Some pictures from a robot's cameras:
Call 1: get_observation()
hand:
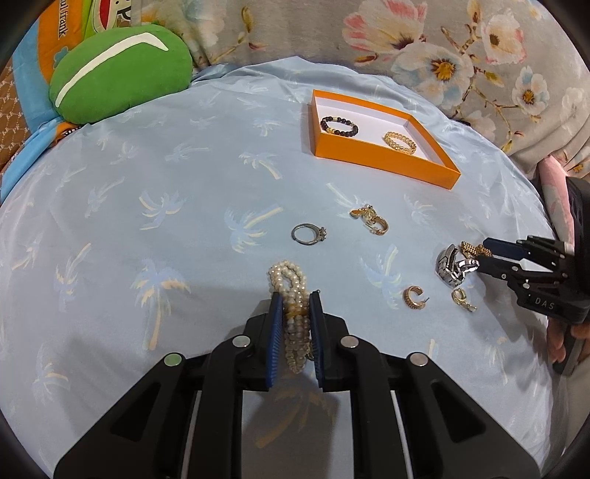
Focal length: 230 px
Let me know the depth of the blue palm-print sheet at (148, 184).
6.9 inches
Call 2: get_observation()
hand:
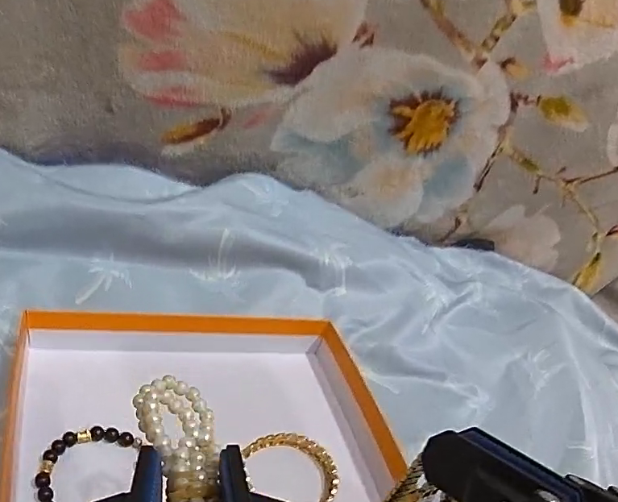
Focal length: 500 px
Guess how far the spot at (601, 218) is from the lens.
21.4 inches
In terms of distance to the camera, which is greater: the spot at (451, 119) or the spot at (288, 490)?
the spot at (451, 119)
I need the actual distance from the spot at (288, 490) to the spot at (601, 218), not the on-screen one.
20.2 inches
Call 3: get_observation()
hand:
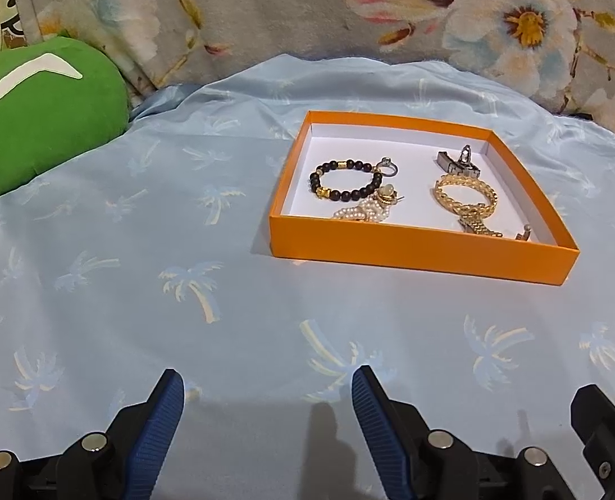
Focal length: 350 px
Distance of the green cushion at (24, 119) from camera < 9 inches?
no
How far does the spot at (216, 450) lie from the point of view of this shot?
4.7 inches
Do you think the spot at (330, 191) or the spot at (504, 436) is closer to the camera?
the spot at (504, 436)
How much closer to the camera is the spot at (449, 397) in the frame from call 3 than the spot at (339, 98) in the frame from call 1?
8.6 inches
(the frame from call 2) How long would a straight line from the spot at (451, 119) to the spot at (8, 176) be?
14.8 inches
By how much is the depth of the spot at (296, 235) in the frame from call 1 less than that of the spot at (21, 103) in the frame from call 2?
6.5 inches
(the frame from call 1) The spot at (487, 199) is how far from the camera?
11.1 inches
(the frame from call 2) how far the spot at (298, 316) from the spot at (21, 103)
10.7 inches
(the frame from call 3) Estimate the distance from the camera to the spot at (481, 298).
7.3 inches
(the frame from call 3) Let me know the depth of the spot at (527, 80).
15.7 inches
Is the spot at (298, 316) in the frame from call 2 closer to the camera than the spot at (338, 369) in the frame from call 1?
no
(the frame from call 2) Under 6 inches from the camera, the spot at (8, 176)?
no
